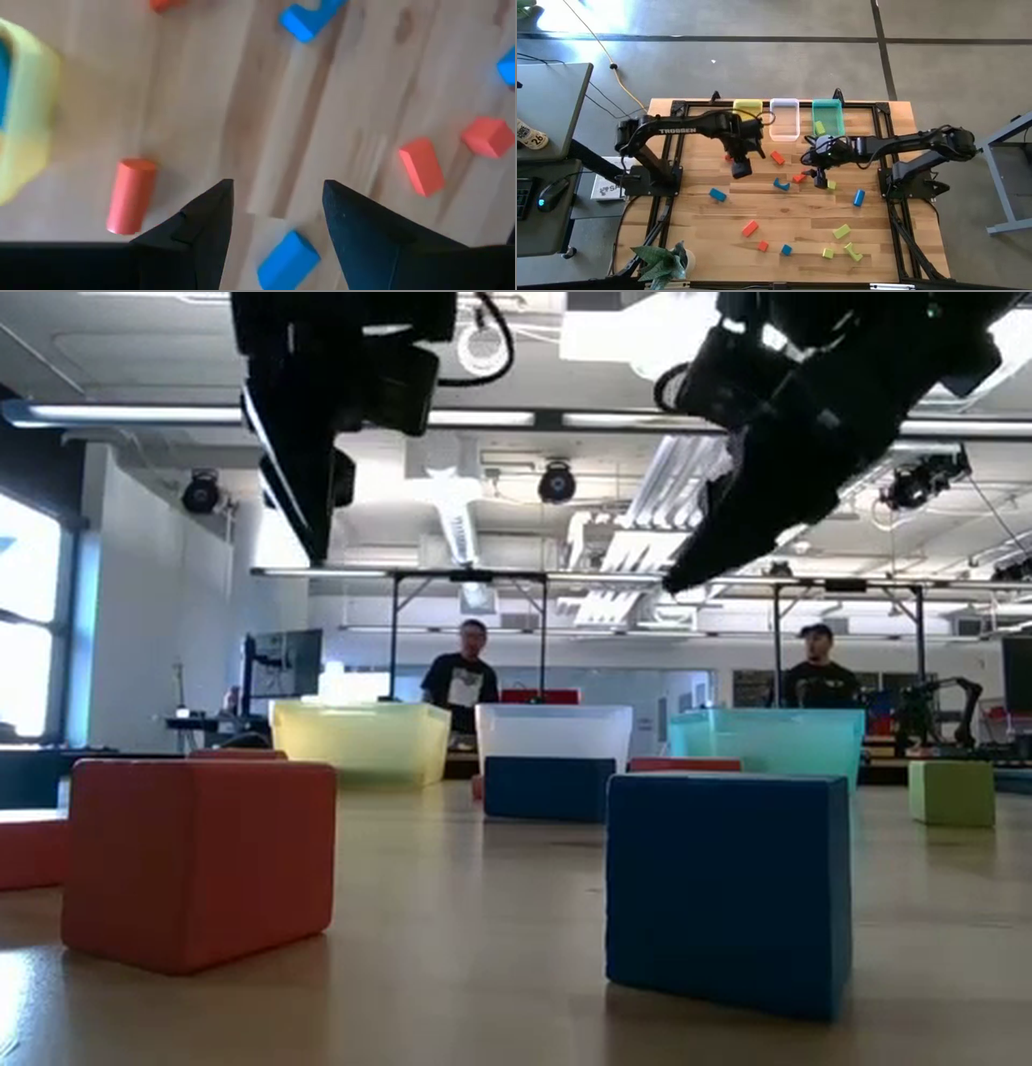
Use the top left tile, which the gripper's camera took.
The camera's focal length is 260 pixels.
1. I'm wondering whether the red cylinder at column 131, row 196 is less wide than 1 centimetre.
no
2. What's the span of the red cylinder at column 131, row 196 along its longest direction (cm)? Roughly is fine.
7 centimetres
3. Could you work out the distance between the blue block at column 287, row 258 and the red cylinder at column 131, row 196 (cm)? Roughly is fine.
15 centimetres
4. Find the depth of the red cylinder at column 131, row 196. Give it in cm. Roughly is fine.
21 centimetres
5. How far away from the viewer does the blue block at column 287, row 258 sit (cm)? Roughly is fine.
25 centimetres
